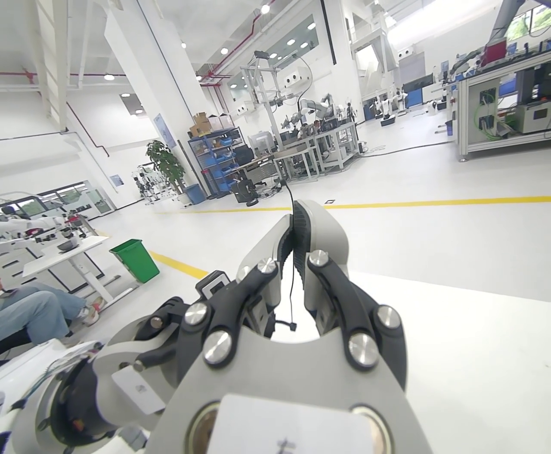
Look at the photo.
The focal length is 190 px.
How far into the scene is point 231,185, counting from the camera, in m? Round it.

Around 3.99 meters

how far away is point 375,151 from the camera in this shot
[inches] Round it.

Around 163 inches

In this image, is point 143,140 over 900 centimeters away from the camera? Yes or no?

No

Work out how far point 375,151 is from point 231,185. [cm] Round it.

Around 315 centimeters

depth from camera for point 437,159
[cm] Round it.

Around 268 centimeters

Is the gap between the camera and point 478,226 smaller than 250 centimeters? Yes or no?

Yes

